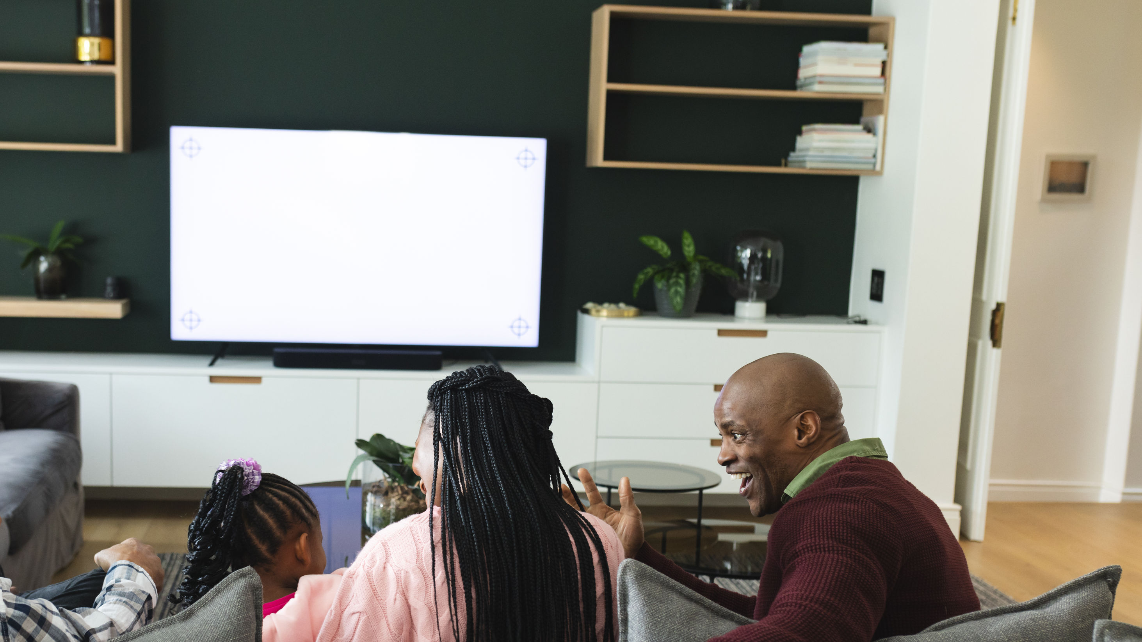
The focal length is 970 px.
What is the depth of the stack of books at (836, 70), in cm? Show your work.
Edge pixels: (799, 65), (882, 68)
Real span ≈ 31.8 cm
Span in pixels = √((882 − 799)² + (68 − 65)²) = 83 px
Distance = focal length × real span ÷ span in pixels = 970 × 31.8 ÷ 83 = 371.6 cm
